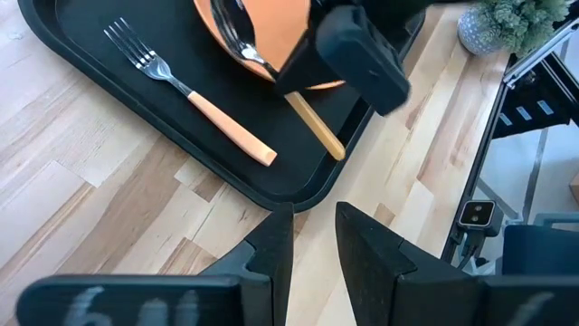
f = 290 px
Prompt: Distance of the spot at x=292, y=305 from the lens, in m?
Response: 0.321 m

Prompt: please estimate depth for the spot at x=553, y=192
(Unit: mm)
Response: 2301 mm

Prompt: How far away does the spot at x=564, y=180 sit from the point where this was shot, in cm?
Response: 239.1 cm

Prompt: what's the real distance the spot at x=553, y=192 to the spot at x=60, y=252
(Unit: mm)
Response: 3068 mm

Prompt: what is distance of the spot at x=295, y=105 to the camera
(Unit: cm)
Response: 26.0 cm

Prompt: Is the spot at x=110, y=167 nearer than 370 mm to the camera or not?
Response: yes

